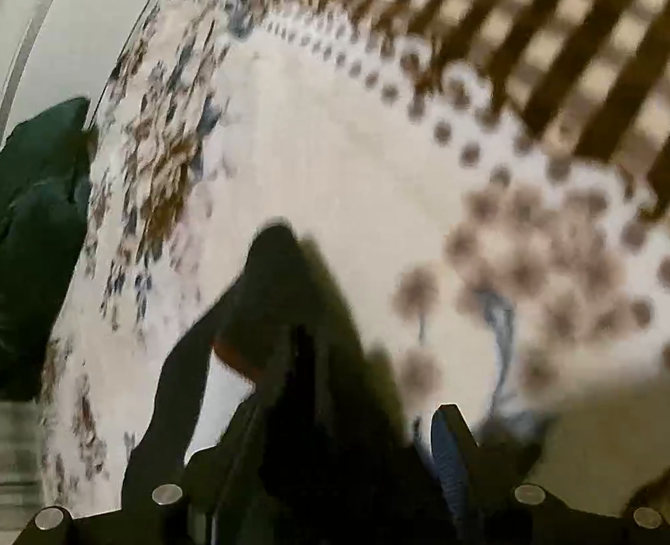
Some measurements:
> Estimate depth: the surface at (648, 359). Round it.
12 cm.
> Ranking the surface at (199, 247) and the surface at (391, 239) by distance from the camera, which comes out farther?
The surface at (199, 247).
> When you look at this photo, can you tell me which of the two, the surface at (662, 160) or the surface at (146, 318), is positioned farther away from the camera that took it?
The surface at (146, 318).
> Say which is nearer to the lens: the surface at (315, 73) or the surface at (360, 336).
The surface at (360, 336).
